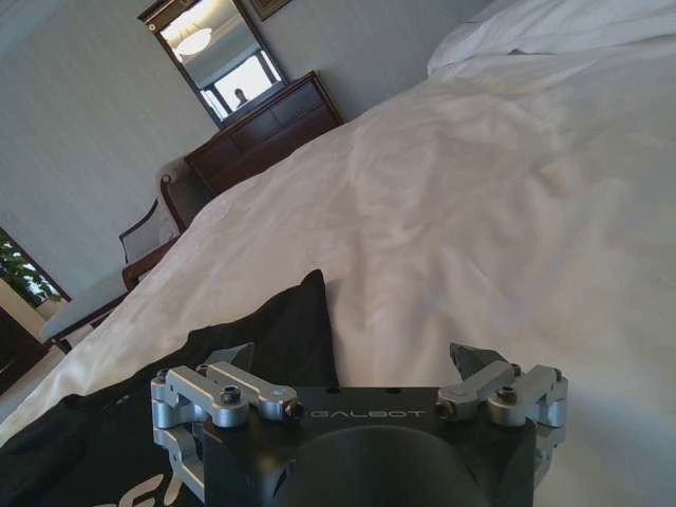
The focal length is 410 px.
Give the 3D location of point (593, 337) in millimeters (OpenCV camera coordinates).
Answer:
(131, 40, 207)

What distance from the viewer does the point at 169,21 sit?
3114mm

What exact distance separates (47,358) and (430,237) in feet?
16.901

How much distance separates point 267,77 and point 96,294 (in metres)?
2.293

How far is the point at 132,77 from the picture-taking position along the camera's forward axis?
332.1 cm

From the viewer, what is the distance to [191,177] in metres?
3.245

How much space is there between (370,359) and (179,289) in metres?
0.490

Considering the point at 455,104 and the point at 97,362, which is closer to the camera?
the point at 97,362

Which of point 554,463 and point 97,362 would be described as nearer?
point 554,463

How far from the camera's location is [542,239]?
27.7cm

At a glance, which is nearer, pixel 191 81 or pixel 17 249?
pixel 191 81

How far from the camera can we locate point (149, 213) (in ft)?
12.205

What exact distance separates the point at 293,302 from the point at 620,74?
431 millimetres

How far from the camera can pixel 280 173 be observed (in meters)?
1.224

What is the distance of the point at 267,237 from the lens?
68.1 cm

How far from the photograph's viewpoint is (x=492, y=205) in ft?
1.123

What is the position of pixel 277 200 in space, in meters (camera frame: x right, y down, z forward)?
(-0.122, -0.125, 0.905)

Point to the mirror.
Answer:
(217, 58)
